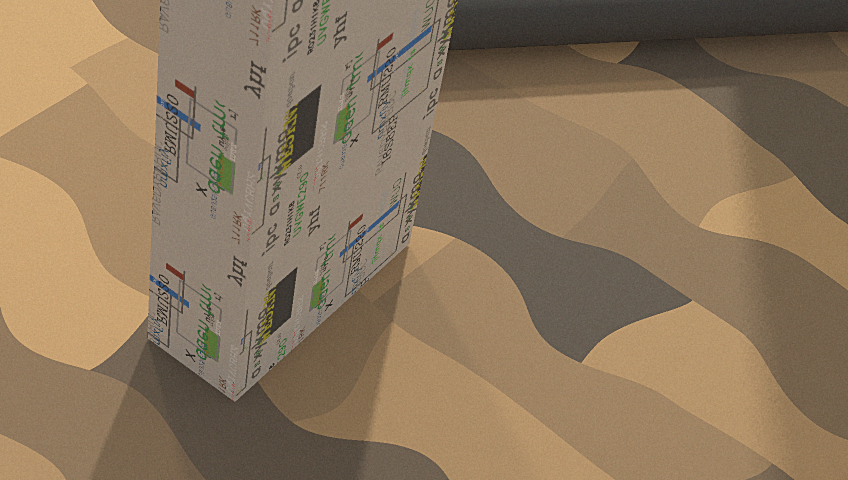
### Which one is more distant from the lens: the spot at [296, 55] or the spot at [101, 11]?
the spot at [101, 11]

### Which of the spot at [148, 193] and the spot at [371, 72] is at the front, depth-wise?
the spot at [371, 72]

### Determine whether the spot at [59, 290] is positioned at a distance of less than 30 cm from the camera.
no

### How far does the spot at [449, 283] lie from the point of view of this shot?
60.7 cm

### Say the depth of the spot at [736, 405].
59.0 cm

### If you stretched a string from the spot at [148, 193] straight to the spot at [736, 405], how long would it be?
20.3 cm

### How far is it from the spot at [296, 55] over to the spot at [101, 11]?
22.0 cm

